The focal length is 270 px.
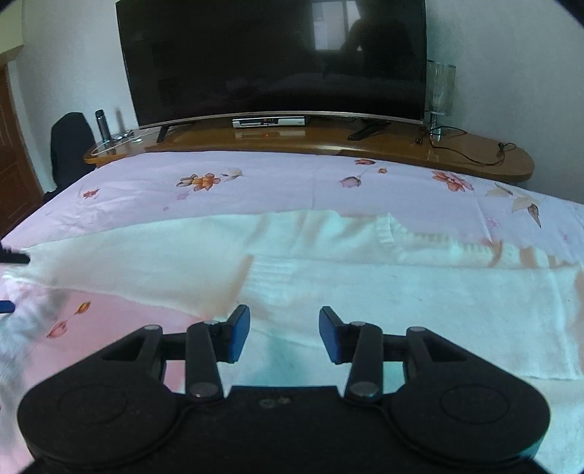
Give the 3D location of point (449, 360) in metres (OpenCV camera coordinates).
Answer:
(0.051, 0.035, 0.069)

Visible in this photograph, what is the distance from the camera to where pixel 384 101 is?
2.353 feet

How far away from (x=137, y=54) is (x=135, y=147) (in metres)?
0.434

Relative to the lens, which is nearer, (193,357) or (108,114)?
(193,357)

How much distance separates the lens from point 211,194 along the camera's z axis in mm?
369

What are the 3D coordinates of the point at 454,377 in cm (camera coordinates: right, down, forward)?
(4.3, 3.3, 5.4)

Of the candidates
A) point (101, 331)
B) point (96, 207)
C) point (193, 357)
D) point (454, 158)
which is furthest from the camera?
point (454, 158)

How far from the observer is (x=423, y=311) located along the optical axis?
192 millimetres

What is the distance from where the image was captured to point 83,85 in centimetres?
127.1

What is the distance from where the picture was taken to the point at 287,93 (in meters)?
0.806

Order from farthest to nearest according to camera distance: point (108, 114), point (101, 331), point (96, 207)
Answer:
point (108, 114) > point (96, 207) > point (101, 331)

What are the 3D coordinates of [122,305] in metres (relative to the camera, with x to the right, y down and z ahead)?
(-0.155, 0.054, 0.220)

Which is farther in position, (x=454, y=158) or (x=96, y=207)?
(x=454, y=158)

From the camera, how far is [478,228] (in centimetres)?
27.6

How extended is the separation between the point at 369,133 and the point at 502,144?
0.569 m

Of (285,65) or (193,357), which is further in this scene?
(285,65)

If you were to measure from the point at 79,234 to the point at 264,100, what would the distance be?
75.6cm

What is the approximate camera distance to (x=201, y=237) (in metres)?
0.294

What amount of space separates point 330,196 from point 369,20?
661mm

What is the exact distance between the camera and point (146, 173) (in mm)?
458

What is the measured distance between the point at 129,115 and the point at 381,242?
174.4 cm

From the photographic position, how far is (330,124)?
86.8cm

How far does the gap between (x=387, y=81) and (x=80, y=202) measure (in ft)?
2.801
